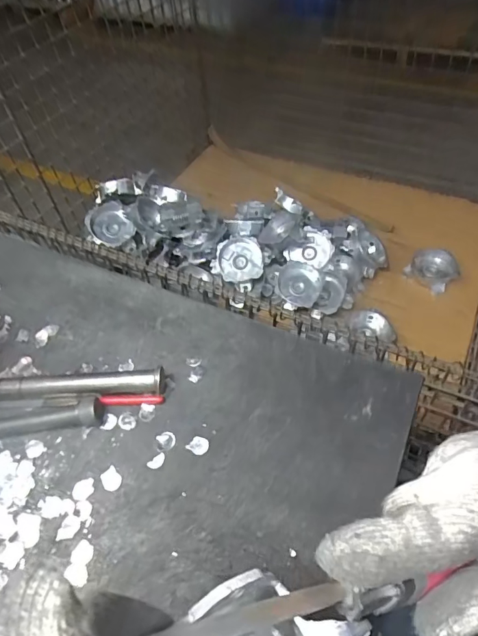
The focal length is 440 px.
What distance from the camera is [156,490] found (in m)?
0.34

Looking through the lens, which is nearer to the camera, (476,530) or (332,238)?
(476,530)

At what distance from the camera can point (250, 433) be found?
1.214ft

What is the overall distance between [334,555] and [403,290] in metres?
1.21

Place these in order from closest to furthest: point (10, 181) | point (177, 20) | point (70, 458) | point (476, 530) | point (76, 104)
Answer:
1. point (476, 530)
2. point (70, 458)
3. point (10, 181)
4. point (76, 104)
5. point (177, 20)

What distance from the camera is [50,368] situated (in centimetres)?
42.9

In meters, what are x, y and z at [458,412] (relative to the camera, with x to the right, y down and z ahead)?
(0.382, 0.165, 0.756)

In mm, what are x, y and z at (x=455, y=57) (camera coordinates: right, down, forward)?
(584, -704, 1175)

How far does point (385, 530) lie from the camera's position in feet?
0.65

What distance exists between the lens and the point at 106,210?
130.0cm

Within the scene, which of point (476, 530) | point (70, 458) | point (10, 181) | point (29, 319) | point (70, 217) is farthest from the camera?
point (70, 217)

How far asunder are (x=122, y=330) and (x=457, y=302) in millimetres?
1114

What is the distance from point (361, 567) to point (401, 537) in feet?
0.08

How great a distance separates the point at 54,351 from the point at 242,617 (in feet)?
1.10

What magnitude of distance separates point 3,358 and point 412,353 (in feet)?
2.00

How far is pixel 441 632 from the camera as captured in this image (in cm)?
19.7

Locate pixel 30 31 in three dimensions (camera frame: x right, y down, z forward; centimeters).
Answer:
(-49.9, -68.8, 104.2)

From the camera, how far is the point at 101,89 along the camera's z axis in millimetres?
1348

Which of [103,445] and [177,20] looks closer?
[103,445]

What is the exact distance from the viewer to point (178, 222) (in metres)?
1.24

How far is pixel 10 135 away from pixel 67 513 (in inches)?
41.57

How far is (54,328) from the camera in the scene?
455mm

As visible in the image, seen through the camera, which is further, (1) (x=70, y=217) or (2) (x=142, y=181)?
(2) (x=142, y=181)
